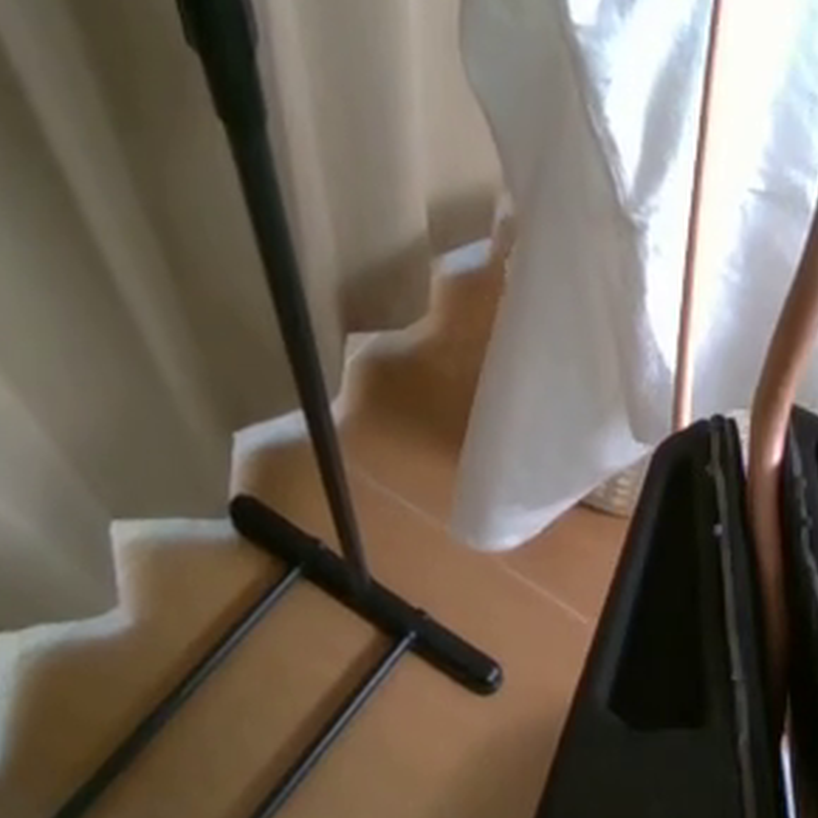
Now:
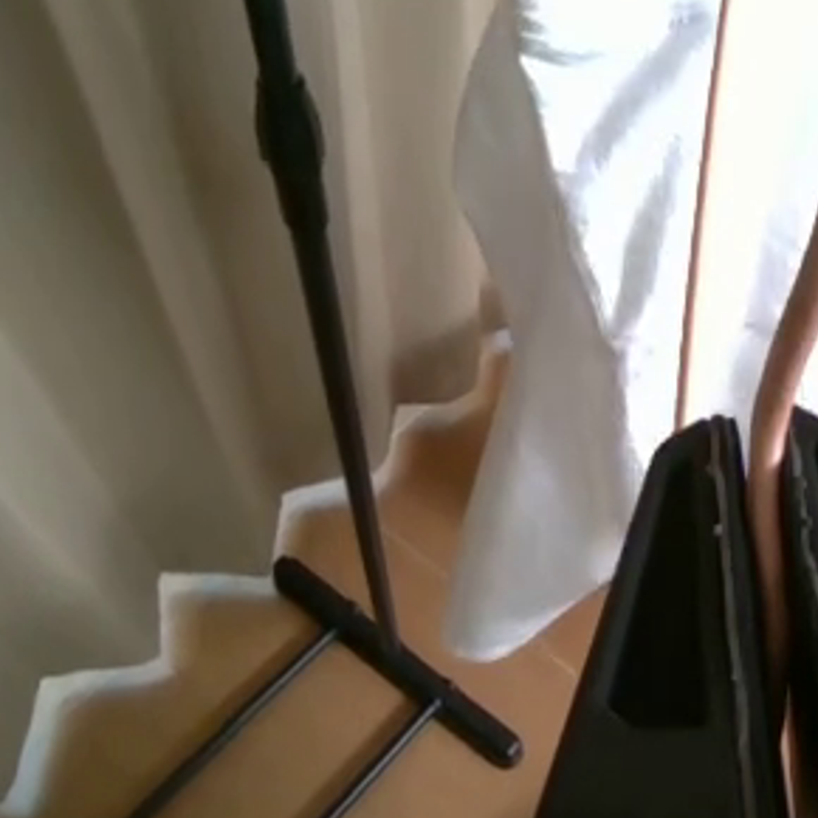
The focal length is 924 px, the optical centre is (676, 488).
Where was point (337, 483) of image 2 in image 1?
[293, 417]
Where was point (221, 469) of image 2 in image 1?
[166, 406]
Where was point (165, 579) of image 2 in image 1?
[116, 527]
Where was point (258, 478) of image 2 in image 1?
[207, 417]
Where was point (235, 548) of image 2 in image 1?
[189, 491]
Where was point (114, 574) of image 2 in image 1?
[62, 524]
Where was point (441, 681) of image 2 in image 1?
[414, 612]
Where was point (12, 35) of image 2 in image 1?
out of view
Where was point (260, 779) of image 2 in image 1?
[236, 723]
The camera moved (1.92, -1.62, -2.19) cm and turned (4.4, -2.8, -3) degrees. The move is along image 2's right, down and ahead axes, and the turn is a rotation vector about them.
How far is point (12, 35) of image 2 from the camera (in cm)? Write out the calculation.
In image 1: out of view, so can't triangulate
Estimated depth ≈ 56.2 cm
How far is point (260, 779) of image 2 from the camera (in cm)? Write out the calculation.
In image 1: (236, 723)
Lens distortion: small
Corrected for the turn = (236, 723) rotated by (-4.4, 2.8, 3) degrees = (268, 772)
Shift in x = 268 - 260 = 8 px, too small to triangulate
Estimated depth ≈ 108.1 cm
